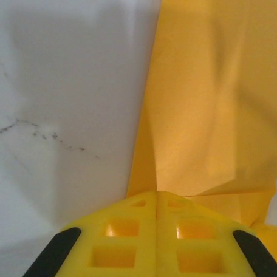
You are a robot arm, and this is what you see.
Does the extended centerline of the gripper come within 0.88 inches of the paper at <221, 95>? Yes or no?
no
How far does the camera sit from the paper at <221, 95>? Round it.
4 inches
